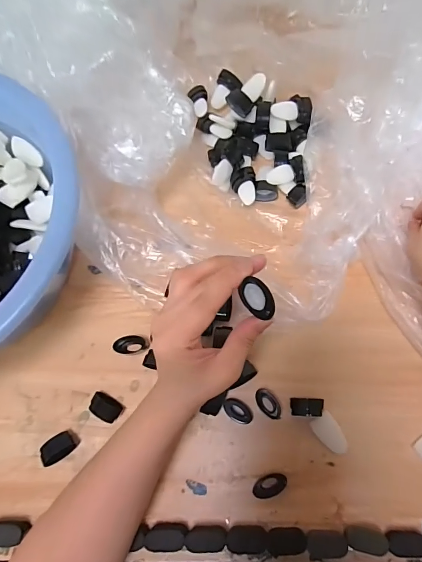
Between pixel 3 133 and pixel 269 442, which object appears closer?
pixel 269 442

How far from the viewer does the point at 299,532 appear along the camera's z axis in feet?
1.029

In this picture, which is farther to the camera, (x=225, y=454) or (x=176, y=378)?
(x=225, y=454)

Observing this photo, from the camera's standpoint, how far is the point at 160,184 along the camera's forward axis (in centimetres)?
47.9

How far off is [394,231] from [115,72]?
344mm

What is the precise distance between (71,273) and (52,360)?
103mm

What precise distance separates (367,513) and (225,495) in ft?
0.464

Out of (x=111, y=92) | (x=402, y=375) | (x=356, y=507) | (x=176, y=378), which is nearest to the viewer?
(x=176, y=378)

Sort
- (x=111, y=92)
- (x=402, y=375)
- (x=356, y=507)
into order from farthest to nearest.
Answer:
1. (x=111, y=92)
2. (x=402, y=375)
3. (x=356, y=507)

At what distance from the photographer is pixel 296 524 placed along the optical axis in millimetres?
315

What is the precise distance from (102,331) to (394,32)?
446 millimetres

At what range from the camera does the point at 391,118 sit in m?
0.388

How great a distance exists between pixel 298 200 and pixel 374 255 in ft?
0.379

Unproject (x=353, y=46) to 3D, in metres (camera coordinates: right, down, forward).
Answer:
(0.163, -0.257, 0.401)

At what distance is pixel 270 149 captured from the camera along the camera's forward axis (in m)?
0.463

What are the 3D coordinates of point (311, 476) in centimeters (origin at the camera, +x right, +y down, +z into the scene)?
(10.3, 20.0, 32.9)

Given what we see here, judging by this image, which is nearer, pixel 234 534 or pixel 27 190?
pixel 234 534

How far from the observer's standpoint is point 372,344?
363mm

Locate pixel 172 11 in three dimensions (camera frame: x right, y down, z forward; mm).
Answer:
(-38, -313, 465)

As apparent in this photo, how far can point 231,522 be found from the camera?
0.324 meters

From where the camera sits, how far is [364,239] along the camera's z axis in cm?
38.4

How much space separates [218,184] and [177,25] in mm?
217

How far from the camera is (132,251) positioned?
1.403 feet
